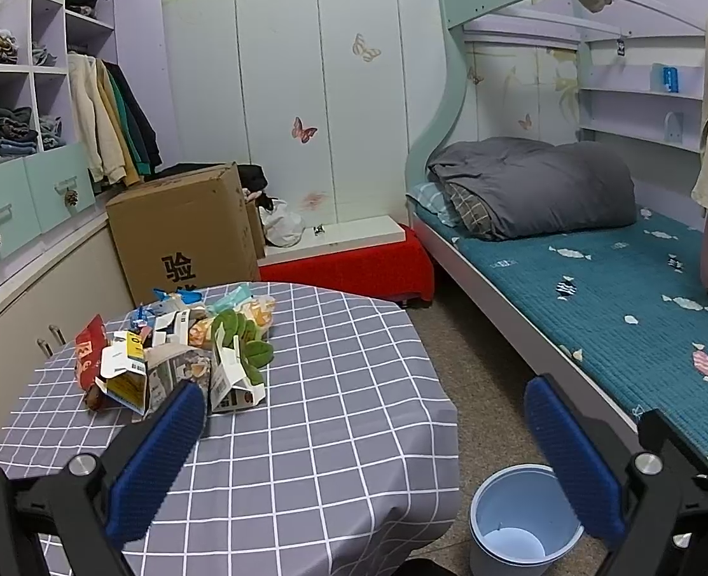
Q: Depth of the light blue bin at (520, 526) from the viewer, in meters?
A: About 0.800 meters from the camera.
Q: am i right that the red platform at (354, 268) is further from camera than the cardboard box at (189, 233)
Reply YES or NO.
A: YES.
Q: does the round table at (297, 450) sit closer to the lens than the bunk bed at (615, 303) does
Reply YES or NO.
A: YES.
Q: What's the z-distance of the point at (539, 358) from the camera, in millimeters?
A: 964 millimeters.
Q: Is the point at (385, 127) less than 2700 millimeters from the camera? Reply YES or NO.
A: YES.
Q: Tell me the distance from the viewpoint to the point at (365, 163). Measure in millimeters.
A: 1910 millimeters or so.
